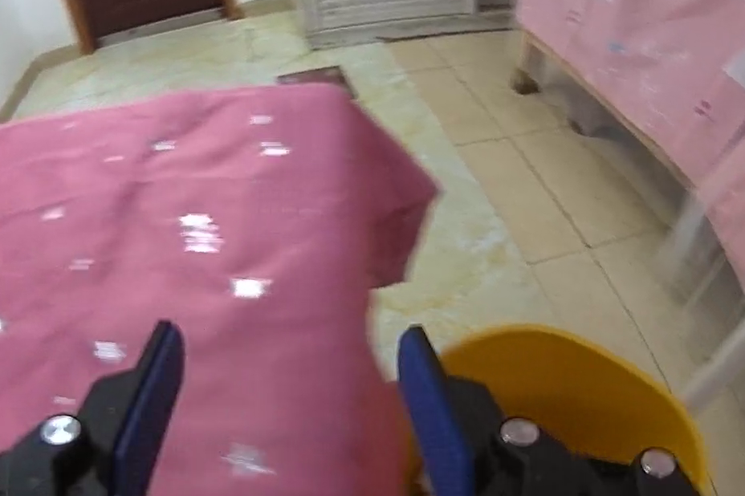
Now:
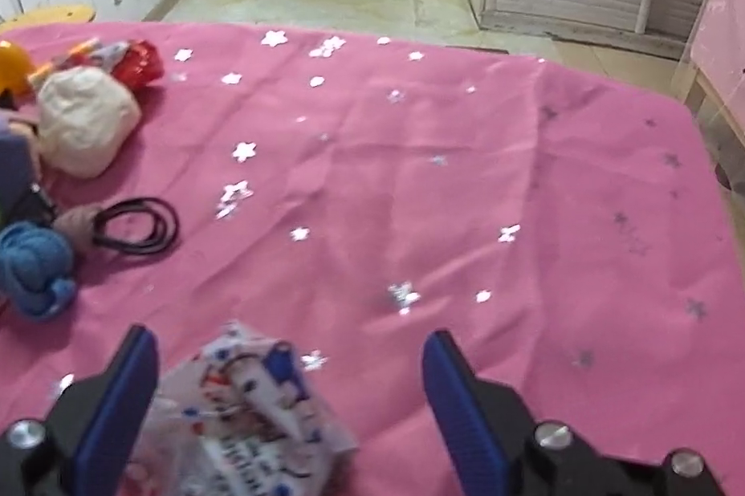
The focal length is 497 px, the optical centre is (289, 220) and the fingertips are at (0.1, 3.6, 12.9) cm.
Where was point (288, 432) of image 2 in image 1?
out of view
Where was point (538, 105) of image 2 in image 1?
[145, 141]
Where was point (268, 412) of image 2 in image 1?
out of view
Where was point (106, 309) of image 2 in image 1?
out of view
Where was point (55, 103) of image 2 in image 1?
out of view
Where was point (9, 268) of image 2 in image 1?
out of view
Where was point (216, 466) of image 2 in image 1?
out of view
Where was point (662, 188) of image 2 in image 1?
[253, 178]
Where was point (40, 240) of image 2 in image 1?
out of view
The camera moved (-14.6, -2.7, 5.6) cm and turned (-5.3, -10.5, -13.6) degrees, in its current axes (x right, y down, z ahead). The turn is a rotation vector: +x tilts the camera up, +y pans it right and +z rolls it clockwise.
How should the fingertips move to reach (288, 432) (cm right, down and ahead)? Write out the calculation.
In image 1: out of view, so can't triangulate
Depth ≈ 11.8 cm
Right of the camera ≈ 0.0 cm
Down from the camera ≈ 5.4 cm
Offset = (right, down, depth) - fingertips = (0.0, 5.4, 11.8) - (0.1, 3.6, 12.9) = (-0.1, 1.8, -1.1) cm
Between the fingers? maybe
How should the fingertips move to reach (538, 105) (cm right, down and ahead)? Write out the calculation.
In image 1: (145, 141)
Lens distortion: too large to triangulate
Depth ≈ 23.6 cm
Right of the camera ≈ 13.2 cm
Down from the camera ≈ -6.1 cm
Offset = (right, down, depth) - fingertips = (13.2, -6.1, 23.6) - (0.1, 3.6, 12.9) = (13.1, -9.7, 10.7) cm
Between the fingers? no
